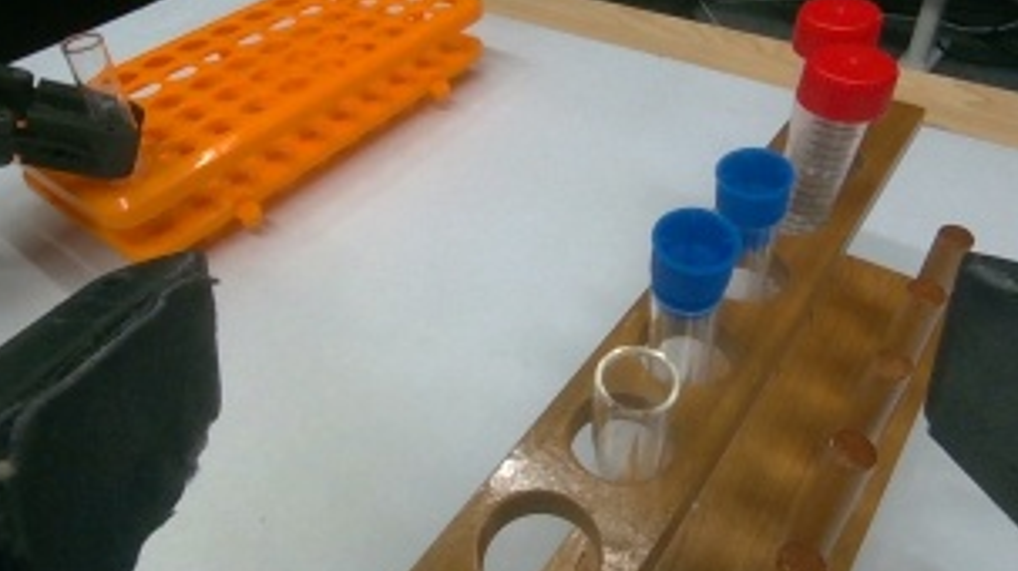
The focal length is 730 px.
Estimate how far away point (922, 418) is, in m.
0.244
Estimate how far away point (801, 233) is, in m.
0.194
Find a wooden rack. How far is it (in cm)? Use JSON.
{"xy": [707, 552], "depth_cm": 20.2}
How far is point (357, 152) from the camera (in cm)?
39.8
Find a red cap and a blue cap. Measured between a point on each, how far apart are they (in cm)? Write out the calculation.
Red cap: at (851, 72), depth ≈ 16.7 cm
Blue cap: at (693, 236), depth ≈ 14.1 cm
Offset in the image plane ≈ 5.8 cm
Depth offset = 16.7 - 14.1 = 2.6 cm
Straight-line distance = sqrt(offset in the image plane^2 + depth offset^2) = sqrt(5.8^2 + 2.6^2) = 6.4 cm
